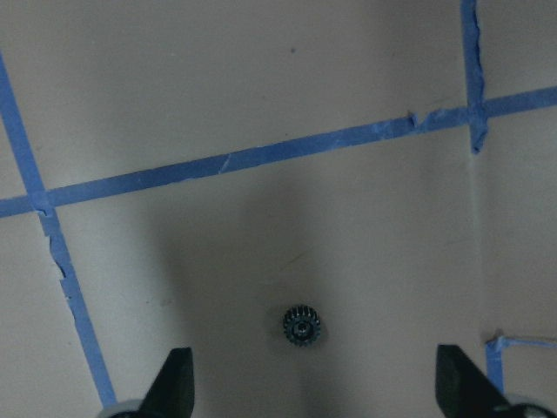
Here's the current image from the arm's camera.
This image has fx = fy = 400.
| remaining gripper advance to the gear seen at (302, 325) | 0.079 meters |
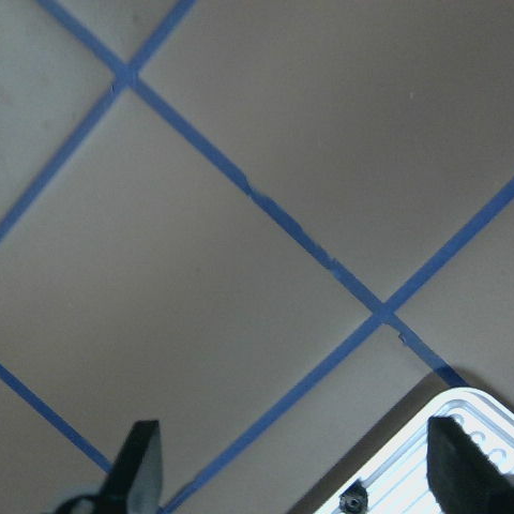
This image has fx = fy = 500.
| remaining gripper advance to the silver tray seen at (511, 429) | 0.179 meters |
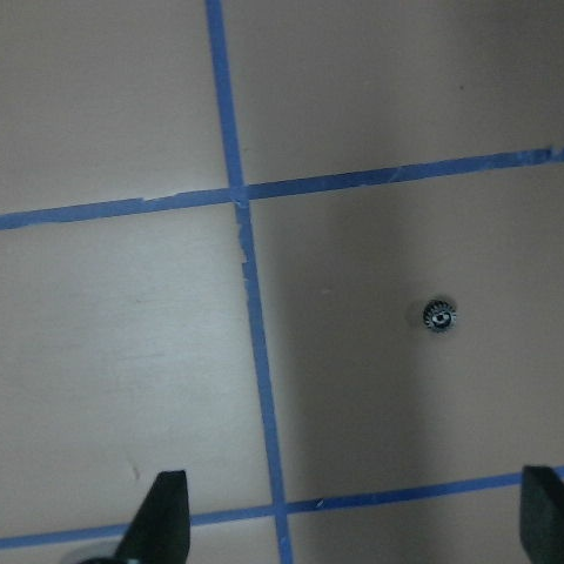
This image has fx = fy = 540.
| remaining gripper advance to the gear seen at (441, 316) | 0.229 meters |
